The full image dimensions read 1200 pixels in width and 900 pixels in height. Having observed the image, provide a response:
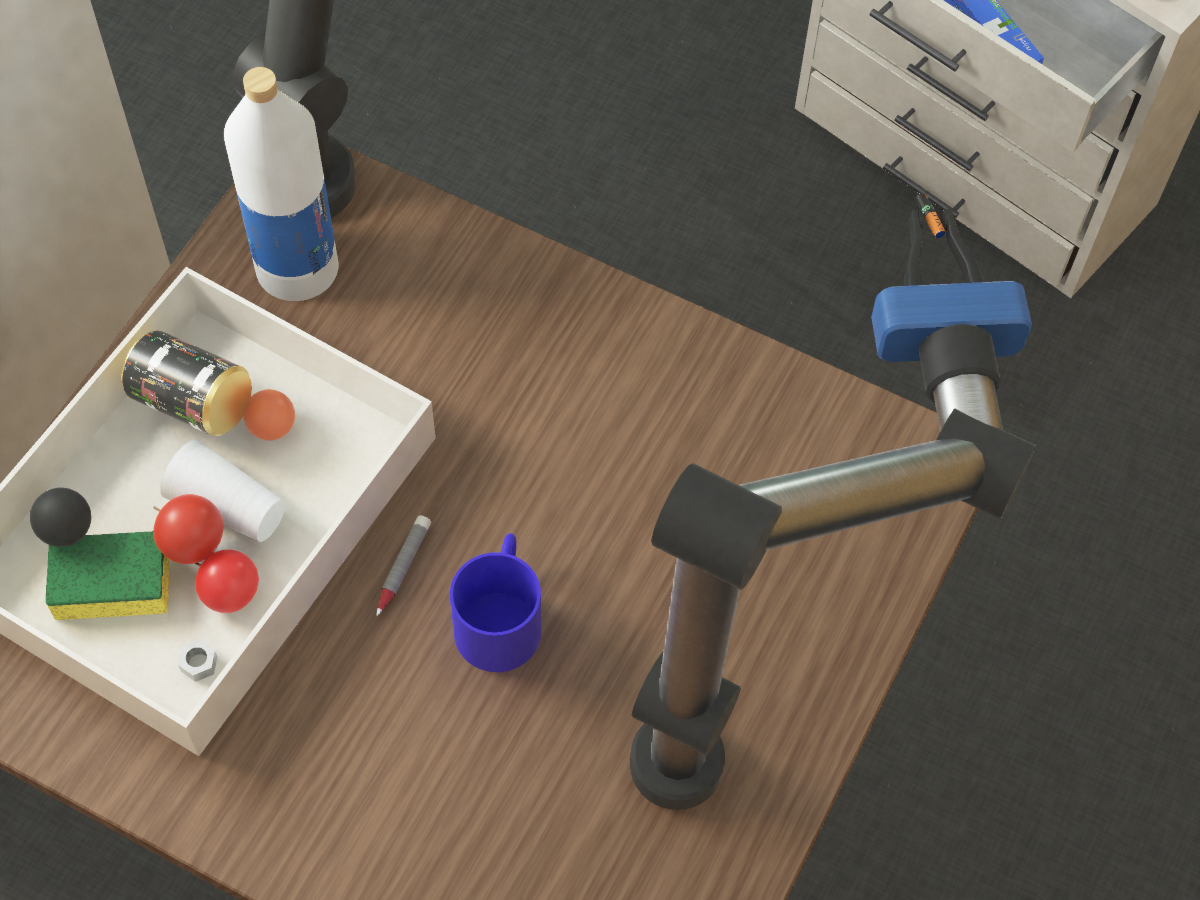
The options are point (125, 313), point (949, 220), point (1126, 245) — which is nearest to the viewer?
point (949, 220)

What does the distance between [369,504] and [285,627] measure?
0.477 ft

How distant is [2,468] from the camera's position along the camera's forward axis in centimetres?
253.0

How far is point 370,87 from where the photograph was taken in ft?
11.09

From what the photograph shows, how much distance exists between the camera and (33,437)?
256.9cm

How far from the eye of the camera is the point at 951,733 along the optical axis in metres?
2.85

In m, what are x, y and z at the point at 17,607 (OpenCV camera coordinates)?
(-0.564, 0.152, 1.934)

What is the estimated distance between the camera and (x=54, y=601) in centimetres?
189.4

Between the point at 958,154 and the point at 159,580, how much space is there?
167.6 centimetres

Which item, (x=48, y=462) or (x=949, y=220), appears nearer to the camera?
(x=949, y=220)

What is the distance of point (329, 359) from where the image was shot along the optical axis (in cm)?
201.2

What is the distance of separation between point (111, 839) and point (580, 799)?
1127 millimetres

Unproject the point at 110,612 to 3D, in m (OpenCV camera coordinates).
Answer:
(-0.470, 0.156, 1.920)

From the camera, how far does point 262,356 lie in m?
2.07

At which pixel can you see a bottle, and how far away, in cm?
(281, 190), 194.0 cm

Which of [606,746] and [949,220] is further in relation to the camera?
[606,746]

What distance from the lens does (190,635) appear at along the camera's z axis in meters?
1.92

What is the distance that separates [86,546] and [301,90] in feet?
1.62

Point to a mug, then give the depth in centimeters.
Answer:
(496, 608), 194.2 centimeters
